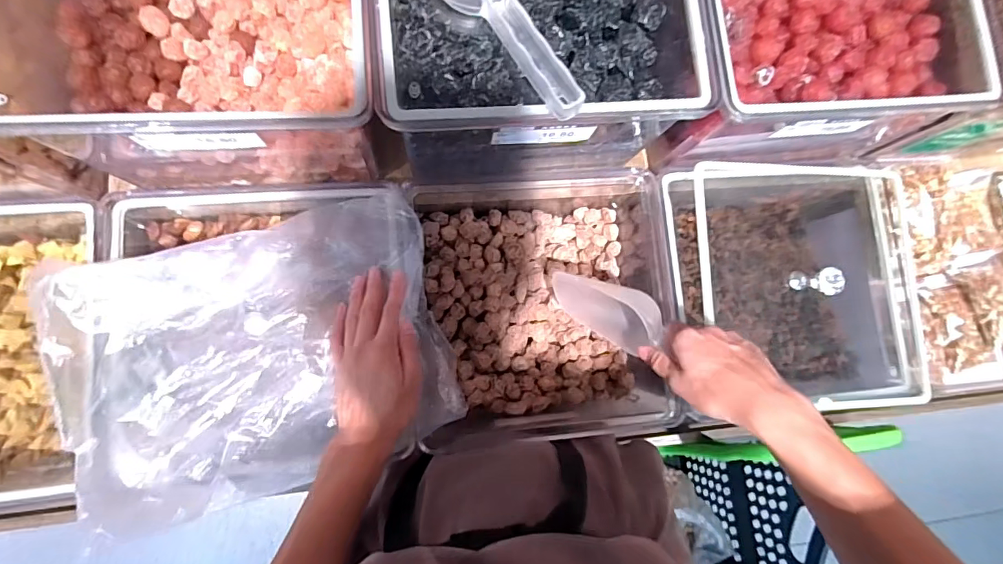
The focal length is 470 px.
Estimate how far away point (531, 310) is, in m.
0.537
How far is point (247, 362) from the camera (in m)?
0.442
